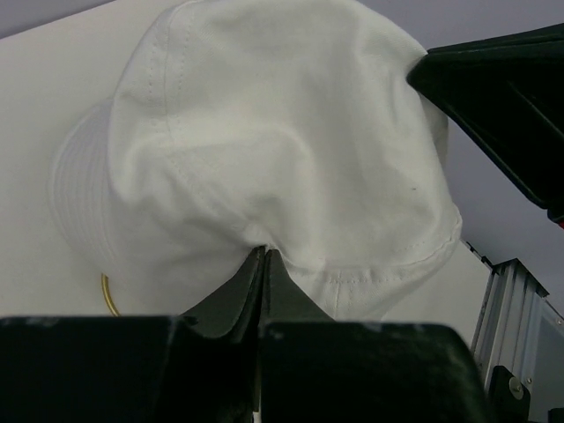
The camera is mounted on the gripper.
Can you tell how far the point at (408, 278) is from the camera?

13.9 centimetres

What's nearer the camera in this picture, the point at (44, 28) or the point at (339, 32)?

The point at (339, 32)

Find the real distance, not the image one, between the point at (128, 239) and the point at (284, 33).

10.3 centimetres

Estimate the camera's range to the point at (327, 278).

14.3 centimetres

